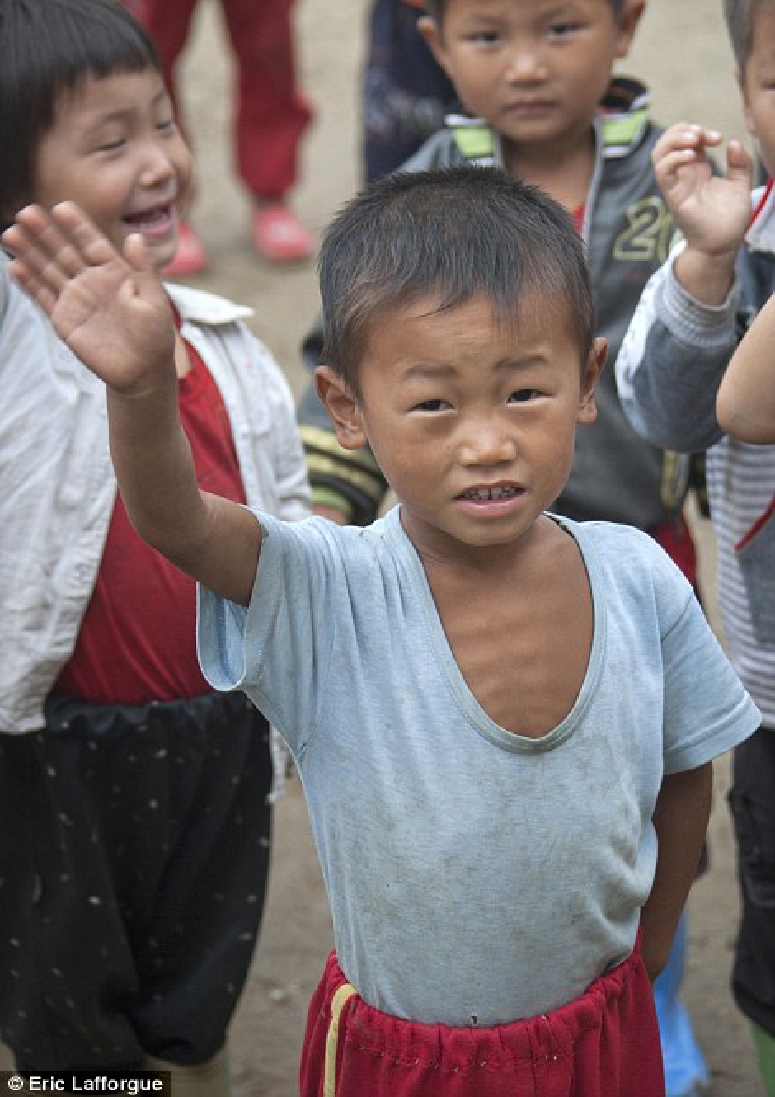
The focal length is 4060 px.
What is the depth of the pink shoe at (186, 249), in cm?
596.5
